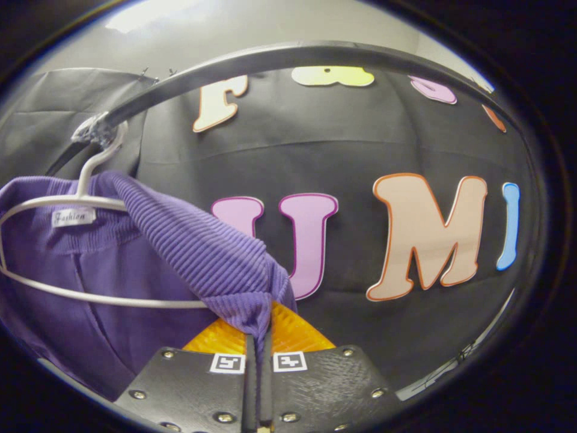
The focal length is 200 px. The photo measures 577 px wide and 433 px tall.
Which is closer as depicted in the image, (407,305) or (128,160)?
(407,305)

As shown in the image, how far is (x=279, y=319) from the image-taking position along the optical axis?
102mm

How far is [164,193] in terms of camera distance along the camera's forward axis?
19.30 inches

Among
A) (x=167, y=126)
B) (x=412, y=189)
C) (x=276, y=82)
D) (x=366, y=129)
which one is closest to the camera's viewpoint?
(x=412, y=189)

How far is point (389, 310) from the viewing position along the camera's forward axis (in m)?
0.357

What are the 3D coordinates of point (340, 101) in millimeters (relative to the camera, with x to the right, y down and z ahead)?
(143, -321, 389)

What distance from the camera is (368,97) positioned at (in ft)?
1.220

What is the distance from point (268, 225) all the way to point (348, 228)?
0.173 m

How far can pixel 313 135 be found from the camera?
399 millimetres

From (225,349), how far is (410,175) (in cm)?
40.7

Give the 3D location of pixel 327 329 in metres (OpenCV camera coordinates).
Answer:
(0.107, 0.307, 0.385)

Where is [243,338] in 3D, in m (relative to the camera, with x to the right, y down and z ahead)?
(-0.021, 0.074, 0.080)

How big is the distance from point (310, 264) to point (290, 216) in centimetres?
12.4

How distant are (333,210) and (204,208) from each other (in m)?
0.321

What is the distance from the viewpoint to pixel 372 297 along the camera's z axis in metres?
0.368

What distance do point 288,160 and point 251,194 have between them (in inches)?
4.87

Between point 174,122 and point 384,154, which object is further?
point 174,122

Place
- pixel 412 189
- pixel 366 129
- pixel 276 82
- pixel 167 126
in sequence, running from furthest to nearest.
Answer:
pixel 167 126 → pixel 276 82 → pixel 366 129 → pixel 412 189

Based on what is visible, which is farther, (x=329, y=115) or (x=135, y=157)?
(x=135, y=157)

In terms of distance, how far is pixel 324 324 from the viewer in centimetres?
38.7

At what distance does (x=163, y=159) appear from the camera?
497 mm

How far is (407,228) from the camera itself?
13.33 inches

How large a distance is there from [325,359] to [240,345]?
4.4 centimetres
